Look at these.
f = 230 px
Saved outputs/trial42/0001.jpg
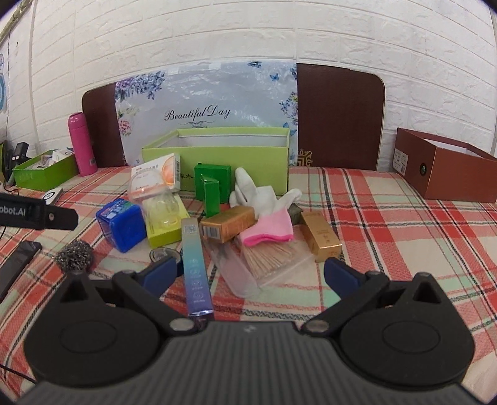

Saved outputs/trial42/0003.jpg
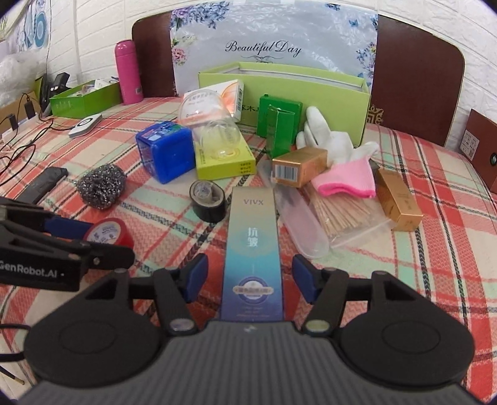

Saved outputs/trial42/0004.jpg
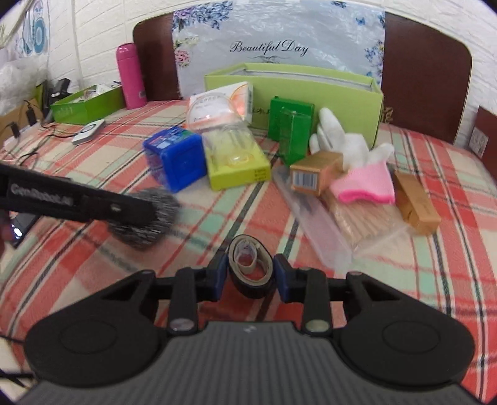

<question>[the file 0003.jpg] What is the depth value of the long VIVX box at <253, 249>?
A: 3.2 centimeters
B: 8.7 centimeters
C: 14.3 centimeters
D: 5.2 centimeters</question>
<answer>C: 14.3 centimeters</answer>
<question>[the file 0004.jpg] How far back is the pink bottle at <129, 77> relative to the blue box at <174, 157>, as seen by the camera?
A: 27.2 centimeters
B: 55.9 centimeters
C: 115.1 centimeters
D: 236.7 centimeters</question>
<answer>A: 27.2 centimeters</answer>
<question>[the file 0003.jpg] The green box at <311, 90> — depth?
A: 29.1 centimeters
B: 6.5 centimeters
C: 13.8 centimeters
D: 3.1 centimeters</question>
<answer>A: 29.1 centimeters</answer>
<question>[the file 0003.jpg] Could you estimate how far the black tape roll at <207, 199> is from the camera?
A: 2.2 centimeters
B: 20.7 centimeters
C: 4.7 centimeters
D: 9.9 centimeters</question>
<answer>B: 20.7 centimeters</answer>
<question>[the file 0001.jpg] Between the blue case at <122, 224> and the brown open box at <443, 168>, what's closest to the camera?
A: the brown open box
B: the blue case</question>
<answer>B: the blue case</answer>
